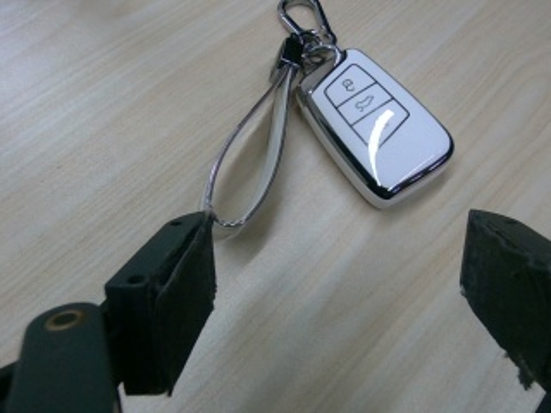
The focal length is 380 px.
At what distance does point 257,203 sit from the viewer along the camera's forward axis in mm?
128

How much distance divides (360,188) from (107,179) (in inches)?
3.93

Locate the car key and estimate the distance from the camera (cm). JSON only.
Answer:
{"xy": [376, 124], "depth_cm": 13.8}

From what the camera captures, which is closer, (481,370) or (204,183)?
(481,370)

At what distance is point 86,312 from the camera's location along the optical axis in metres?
0.069

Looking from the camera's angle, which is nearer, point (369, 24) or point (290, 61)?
point (290, 61)

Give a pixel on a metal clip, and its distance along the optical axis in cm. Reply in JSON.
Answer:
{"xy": [302, 18], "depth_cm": 19.0}

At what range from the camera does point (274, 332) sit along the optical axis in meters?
0.124

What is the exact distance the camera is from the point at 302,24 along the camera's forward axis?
188 mm

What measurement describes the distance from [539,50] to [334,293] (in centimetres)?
15.8

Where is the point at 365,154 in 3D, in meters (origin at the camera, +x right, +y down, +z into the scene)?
(0.033, -0.019, 0.135)

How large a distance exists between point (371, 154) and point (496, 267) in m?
0.067

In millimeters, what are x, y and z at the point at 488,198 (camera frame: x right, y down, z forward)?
(83, -3, 139)

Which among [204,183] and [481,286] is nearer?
[481,286]

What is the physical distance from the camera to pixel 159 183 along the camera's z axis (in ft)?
0.502

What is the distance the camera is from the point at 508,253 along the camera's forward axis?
0.239 ft

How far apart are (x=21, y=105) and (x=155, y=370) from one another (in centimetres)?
15.8

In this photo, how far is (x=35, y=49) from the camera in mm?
191

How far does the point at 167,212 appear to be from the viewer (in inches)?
5.78
